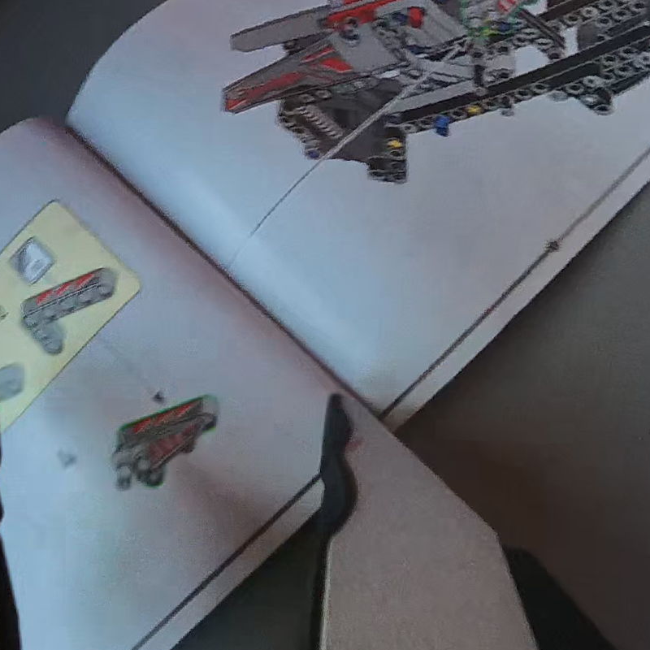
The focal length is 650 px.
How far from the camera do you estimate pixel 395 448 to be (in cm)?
11.4

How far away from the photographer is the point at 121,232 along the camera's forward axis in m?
0.170

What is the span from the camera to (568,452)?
182 mm

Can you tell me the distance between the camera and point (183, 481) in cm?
15.6

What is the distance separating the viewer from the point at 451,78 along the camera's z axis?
0.696 ft
